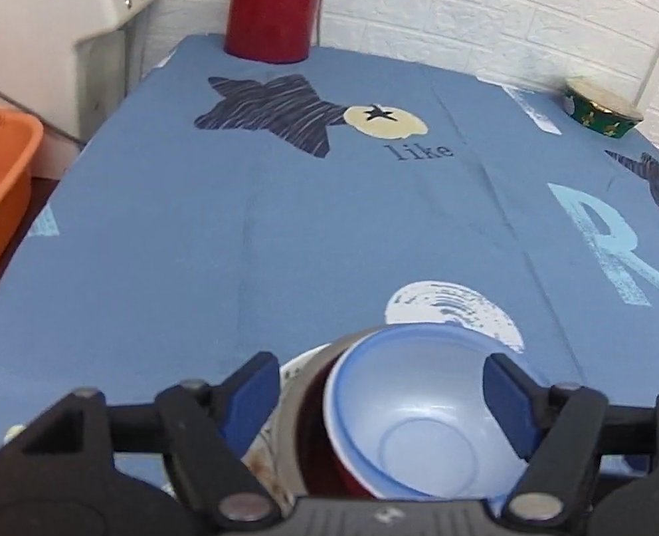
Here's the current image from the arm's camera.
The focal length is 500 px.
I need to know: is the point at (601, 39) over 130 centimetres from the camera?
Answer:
No
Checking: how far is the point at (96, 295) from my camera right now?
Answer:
30.9 centimetres
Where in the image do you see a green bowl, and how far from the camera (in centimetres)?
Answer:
(604, 108), 70.2 centimetres
